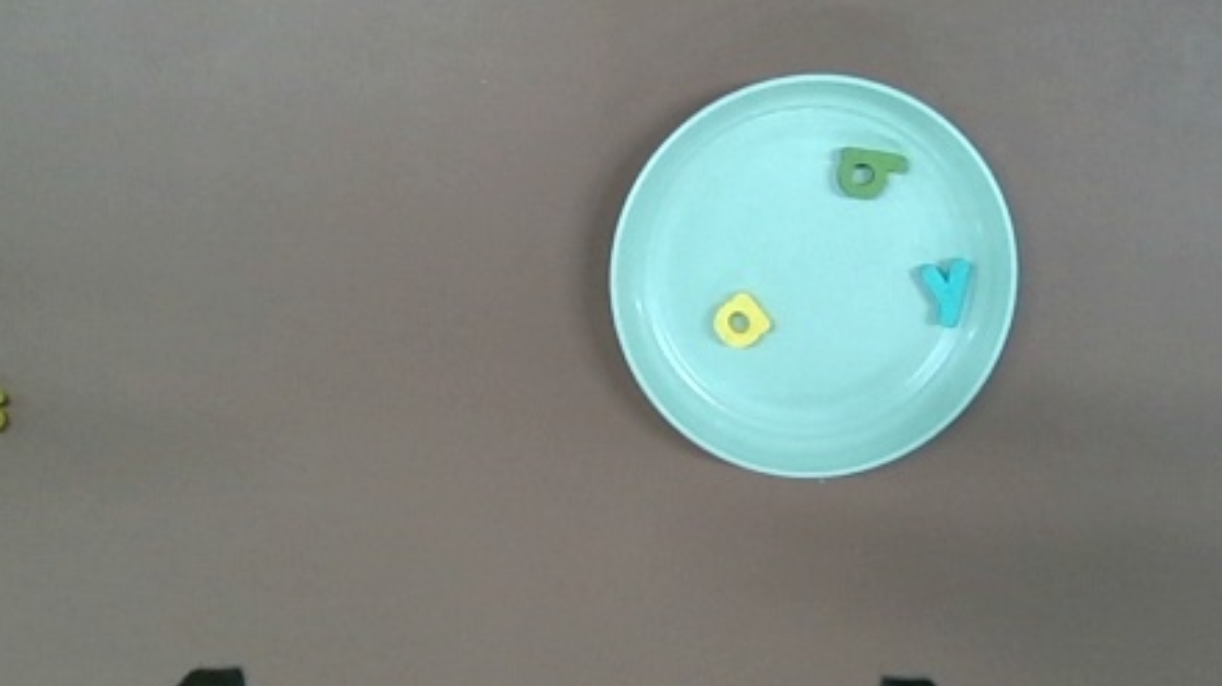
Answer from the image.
**would the mint-green plate be more than 30 centimetres across
Write 1 for yes and 0 for no.**
0

**Please tell me the depth of the mint-green plate as seen from the camera.**
53.7 centimetres

